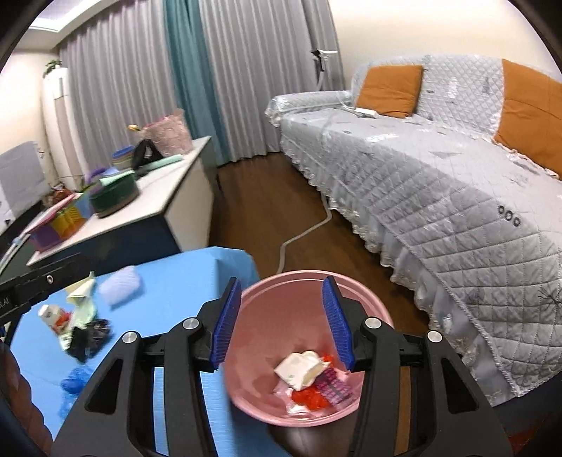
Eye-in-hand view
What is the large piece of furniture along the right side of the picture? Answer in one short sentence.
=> It is a sofa with a grey cover over it.
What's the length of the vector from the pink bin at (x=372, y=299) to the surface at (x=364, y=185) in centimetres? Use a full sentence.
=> The straight-line distance between the pink bin at (x=372, y=299) and the surface at (x=364, y=185) is 43.5 centimeters.
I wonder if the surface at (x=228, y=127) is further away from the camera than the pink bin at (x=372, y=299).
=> Yes.
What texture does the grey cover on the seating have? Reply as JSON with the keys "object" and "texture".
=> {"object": "grey cover", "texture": "quilted"}
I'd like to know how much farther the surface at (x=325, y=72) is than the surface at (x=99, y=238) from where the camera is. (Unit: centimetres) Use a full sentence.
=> Depth-wise, the surface at (x=325, y=72) exceeds the surface at (x=99, y=238) by 133.5 centimeters.
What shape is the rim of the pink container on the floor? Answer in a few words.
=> Round, like a circle
